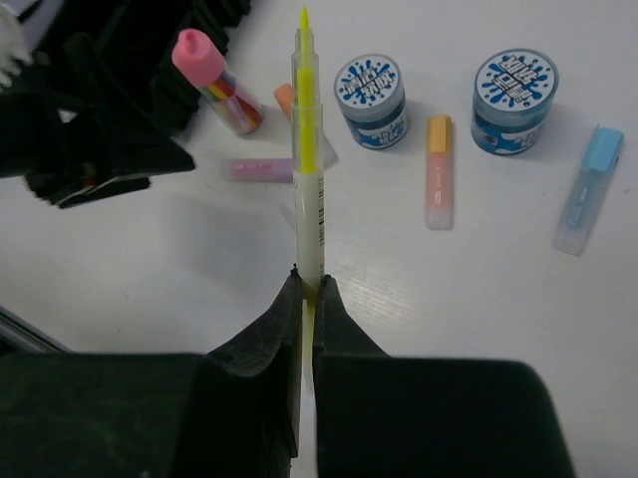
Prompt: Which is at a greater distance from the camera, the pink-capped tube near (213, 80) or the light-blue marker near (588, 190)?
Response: The pink-capped tube

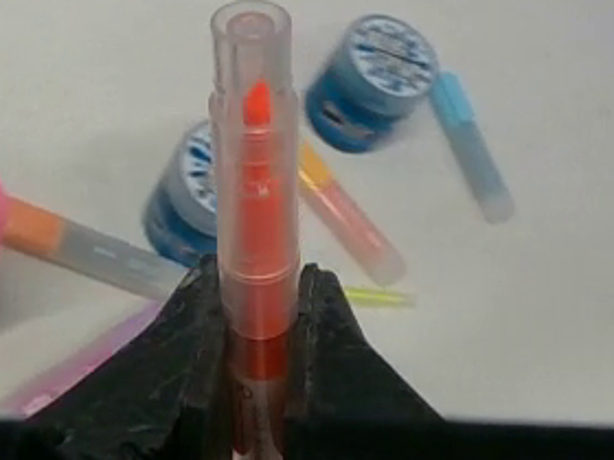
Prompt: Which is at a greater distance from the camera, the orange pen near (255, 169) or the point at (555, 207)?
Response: The point at (555, 207)

